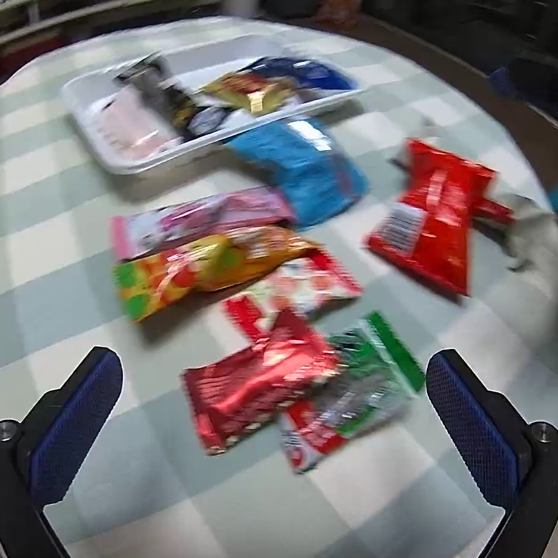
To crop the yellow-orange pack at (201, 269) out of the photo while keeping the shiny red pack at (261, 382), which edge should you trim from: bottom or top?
Top.
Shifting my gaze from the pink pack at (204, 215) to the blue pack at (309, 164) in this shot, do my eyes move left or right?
Right.
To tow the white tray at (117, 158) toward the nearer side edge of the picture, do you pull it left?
Yes.
